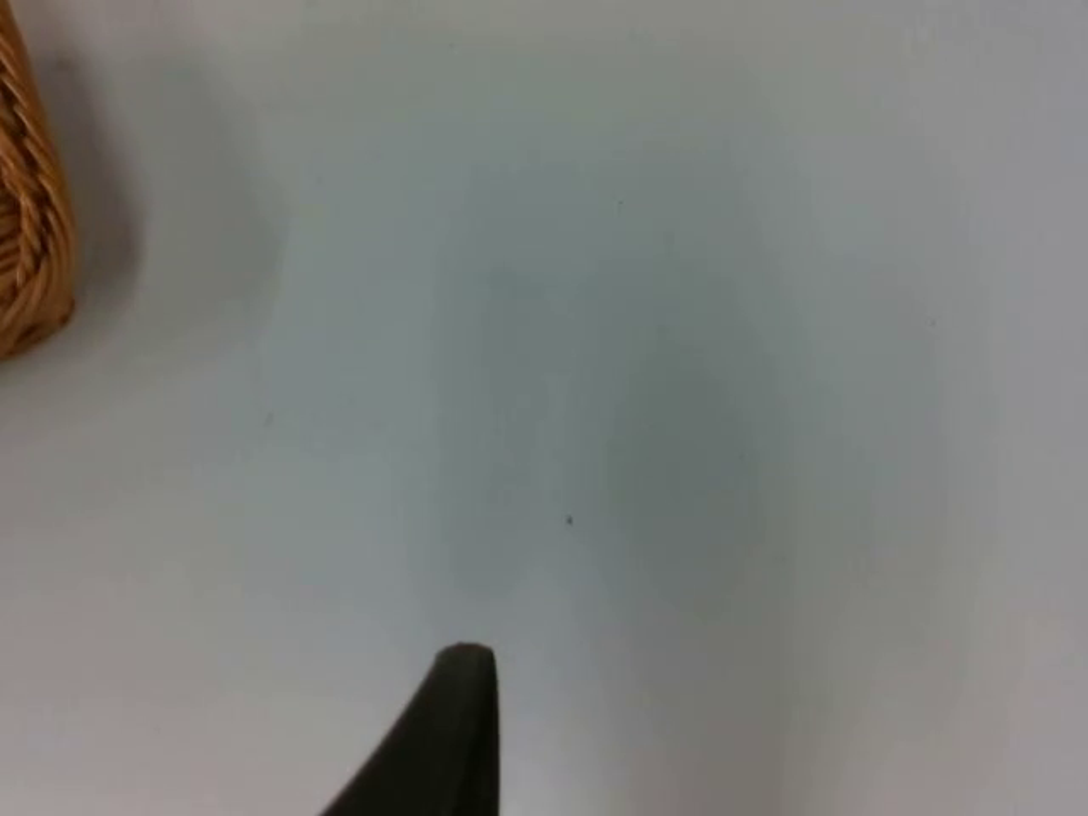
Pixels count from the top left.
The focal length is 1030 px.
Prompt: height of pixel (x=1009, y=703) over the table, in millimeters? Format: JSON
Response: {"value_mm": 0}

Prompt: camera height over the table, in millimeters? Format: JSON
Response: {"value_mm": 350}

